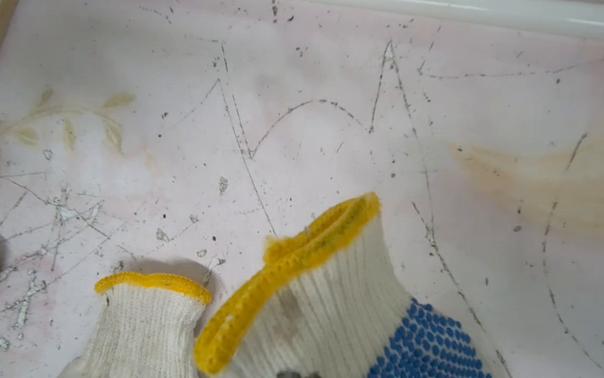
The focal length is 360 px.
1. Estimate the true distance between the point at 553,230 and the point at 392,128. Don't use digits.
Nine centimetres
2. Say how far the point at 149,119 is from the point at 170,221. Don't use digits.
Seven centimetres
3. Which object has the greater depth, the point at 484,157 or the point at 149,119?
The point at 149,119
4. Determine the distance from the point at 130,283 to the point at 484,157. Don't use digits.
Twenty-one centimetres
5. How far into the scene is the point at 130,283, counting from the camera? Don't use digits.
Twenty-one centimetres
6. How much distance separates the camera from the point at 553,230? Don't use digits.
Seventeen centimetres
